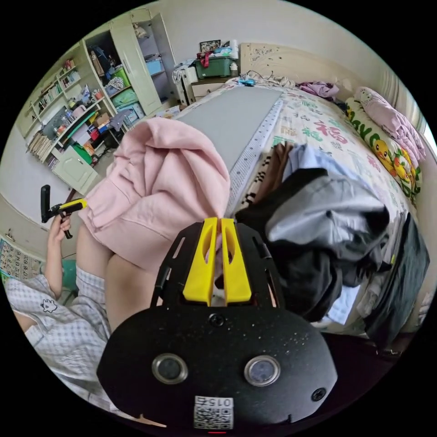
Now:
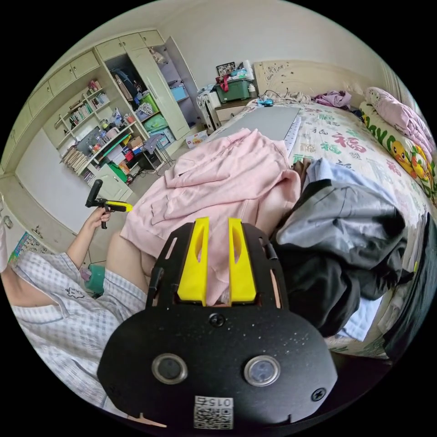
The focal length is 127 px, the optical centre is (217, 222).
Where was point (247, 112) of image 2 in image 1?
[225, 89]
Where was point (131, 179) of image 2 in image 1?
[96, 160]
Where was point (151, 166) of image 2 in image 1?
[117, 144]
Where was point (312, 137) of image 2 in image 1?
[293, 121]
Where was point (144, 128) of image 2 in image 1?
[112, 103]
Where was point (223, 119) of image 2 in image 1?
[198, 95]
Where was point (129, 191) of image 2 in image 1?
[94, 173]
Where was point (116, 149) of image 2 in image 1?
[81, 129]
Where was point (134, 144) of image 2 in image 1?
[100, 121]
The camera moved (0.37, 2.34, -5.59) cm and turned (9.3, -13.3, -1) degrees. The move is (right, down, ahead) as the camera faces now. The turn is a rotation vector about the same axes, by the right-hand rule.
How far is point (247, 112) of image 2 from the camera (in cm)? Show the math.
Same point in image 1: (225, 89)
Lens distortion: too large to triangulate
Depth by eye: about 153.9 cm
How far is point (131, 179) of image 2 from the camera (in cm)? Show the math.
Same point in image 1: (96, 160)
Lens distortion: too large to triangulate
Depth by eye: about 312.2 cm
